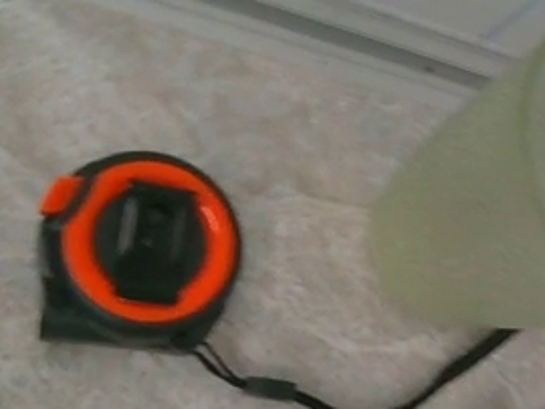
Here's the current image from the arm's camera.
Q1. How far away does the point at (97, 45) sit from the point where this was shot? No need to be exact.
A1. Approx. 27 cm.

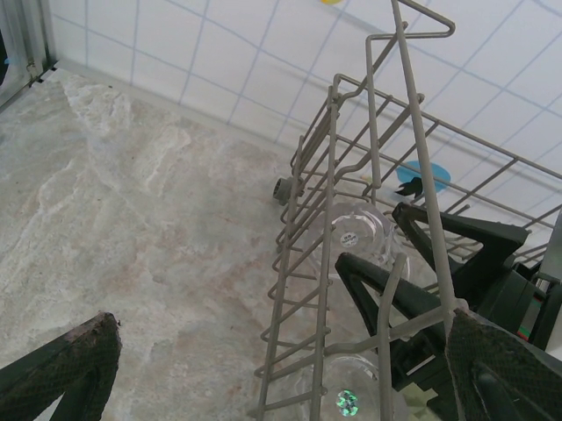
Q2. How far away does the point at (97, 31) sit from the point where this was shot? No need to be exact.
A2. Approx. 43 cm.

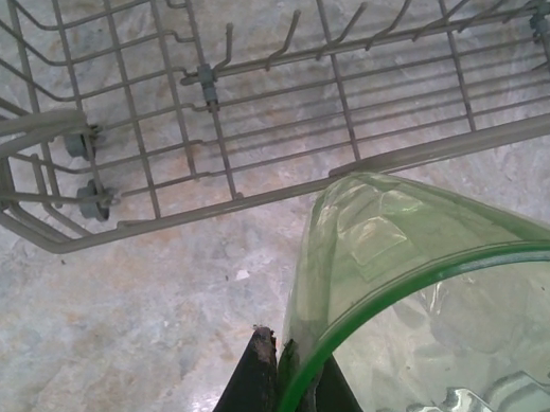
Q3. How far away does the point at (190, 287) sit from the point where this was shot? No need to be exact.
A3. Approx. 37 cm.

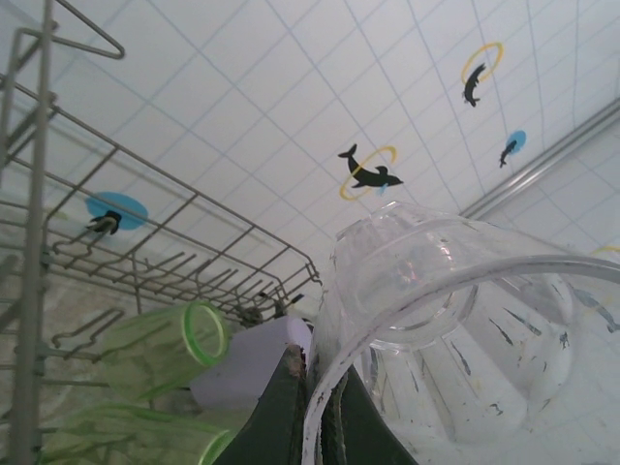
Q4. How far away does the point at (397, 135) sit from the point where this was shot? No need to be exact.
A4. Approx. 65 cm.

